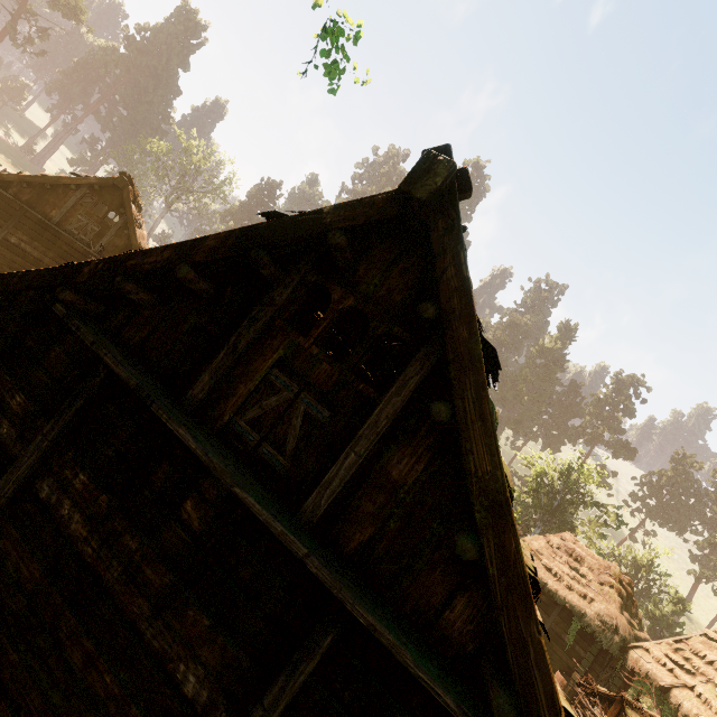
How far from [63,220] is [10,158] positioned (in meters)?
60.4

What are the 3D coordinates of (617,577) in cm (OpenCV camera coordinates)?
(1390, 1174, 1922)

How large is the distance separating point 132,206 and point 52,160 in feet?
275

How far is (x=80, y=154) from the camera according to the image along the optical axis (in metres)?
74.6

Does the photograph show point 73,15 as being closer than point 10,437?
No

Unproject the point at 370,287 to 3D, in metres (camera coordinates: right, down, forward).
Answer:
(0.15, -0.91, 4.58)

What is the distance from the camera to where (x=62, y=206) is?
18.3m

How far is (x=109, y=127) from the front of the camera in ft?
232

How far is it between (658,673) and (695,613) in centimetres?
9008

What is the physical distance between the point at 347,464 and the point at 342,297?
2040mm

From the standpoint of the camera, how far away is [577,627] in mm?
18156

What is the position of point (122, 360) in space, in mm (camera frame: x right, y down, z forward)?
(-3040, 22, 4621)

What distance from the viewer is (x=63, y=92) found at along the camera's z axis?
66.8 meters

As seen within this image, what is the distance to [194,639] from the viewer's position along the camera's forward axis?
142 inches

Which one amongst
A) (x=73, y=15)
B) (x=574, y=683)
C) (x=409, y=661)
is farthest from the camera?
(x=73, y=15)

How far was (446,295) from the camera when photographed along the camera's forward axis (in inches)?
147

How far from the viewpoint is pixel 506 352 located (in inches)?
2702

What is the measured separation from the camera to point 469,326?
3629mm

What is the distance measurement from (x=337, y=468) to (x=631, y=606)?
24.8 meters

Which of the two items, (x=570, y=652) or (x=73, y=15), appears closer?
(x=570, y=652)

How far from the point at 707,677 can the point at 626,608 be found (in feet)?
13.2

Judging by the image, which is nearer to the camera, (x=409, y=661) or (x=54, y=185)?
(x=409, y=661)

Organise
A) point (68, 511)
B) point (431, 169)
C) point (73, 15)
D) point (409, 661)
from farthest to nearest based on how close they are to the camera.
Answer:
1. point (73, 15)
2. point (68, 511)
3. point (431, 169)
4. point (409, 661)
